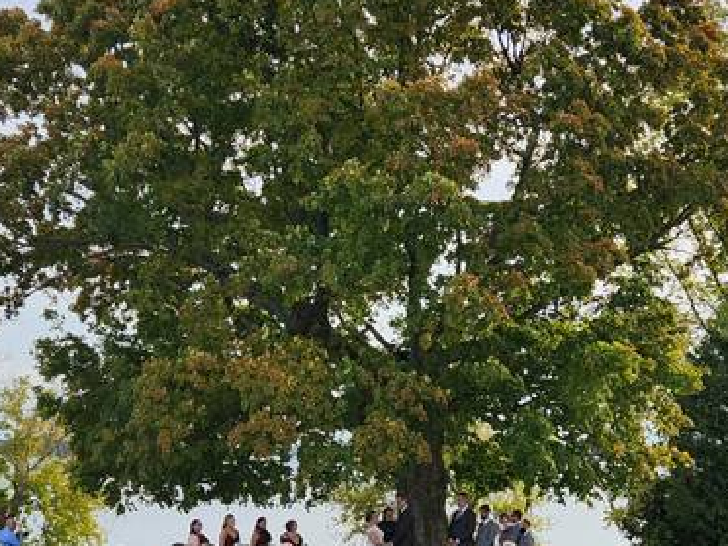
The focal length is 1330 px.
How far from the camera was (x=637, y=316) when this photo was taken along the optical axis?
90.9 ft

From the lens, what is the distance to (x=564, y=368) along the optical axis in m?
25.7

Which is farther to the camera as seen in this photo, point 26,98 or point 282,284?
point 26,98

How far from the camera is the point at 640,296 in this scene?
2790 centimetres

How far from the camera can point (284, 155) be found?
2622 cm

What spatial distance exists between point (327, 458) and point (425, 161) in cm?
569

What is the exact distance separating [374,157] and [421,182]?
2098mm

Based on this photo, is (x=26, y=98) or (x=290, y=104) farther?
(x=26, y=98)

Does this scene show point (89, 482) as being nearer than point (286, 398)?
No

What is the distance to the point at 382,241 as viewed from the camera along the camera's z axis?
2373 centimetres

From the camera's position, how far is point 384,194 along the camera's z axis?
23.1 meters

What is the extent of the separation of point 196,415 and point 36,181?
7.15 meters

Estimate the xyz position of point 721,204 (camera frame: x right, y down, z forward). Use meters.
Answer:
(7.22, -1.39, 26.54)

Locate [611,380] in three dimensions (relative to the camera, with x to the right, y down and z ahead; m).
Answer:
(4.82, 2.09, 25.58)

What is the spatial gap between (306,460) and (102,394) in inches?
232

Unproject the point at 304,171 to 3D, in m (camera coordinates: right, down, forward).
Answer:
(-1.13, -1.95, 25.59)

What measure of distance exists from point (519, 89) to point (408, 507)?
8.75 metres

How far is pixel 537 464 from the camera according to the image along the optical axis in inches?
968

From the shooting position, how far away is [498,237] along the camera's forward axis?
24.8m

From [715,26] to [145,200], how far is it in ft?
41.4

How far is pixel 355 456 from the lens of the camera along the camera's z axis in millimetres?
23700
